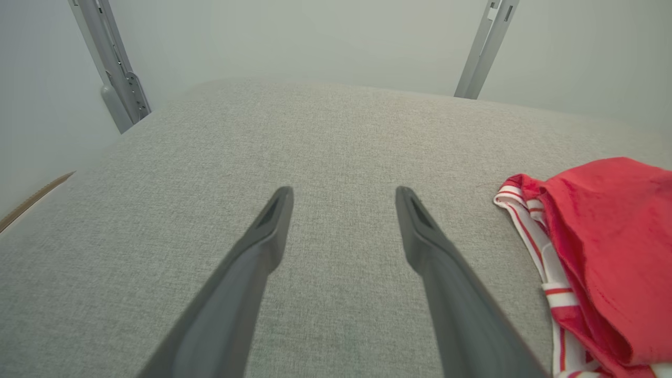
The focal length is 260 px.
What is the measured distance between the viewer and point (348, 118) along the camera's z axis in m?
0.331

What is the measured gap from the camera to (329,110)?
349 mm

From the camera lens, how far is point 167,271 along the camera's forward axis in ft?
0.560

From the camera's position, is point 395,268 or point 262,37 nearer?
point 395,268

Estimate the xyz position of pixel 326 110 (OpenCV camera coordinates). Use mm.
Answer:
(-12, -95, 348)

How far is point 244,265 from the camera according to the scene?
0.227ft

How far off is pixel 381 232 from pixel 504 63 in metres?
0.739

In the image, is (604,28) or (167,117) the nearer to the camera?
(167,117)

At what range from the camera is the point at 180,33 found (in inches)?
26.54

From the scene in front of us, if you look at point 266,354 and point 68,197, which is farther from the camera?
point 68,197

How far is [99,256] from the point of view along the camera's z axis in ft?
0.573

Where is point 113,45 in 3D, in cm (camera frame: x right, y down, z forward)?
(-59.5, -36.2, 65.9)

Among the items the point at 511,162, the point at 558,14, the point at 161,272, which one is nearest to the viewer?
the point at 161,272

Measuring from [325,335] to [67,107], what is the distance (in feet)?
2.426

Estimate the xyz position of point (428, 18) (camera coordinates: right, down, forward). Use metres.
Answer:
(0.234, -0.405, 0.629)

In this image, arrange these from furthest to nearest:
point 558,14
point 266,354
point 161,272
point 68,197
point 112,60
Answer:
point 112,60
point 558,14
point 68,197
point 161,272
point 266,354

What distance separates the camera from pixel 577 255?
0.552ft

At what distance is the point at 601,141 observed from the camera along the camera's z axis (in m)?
0.348

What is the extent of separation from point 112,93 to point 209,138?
60.9cm

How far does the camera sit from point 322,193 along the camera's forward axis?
227 mm

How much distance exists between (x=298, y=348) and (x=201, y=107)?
327 mm

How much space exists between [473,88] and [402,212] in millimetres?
796

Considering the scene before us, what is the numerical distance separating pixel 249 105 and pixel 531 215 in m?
0.342
